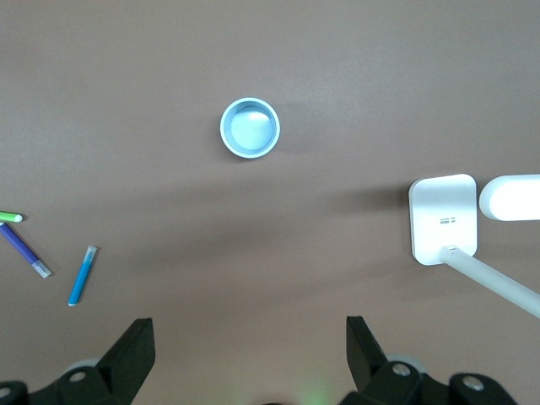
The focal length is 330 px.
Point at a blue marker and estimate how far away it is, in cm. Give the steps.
Location: (90, 252)
Opposite edges: (71, 306), (93, 246)
Size in the image = √((93 - 71)² + (306 - 246)²) = 64 px
Real size ≈ 13.1 cm
Depth = focal length · real size / size in the image = 330 · 13.1 / 64 = 67.5 cm
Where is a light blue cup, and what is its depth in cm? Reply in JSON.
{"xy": [250, 122], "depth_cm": 57.9}
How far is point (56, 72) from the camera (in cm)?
57.0
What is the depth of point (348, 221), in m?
0.622
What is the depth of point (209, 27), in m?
0.555
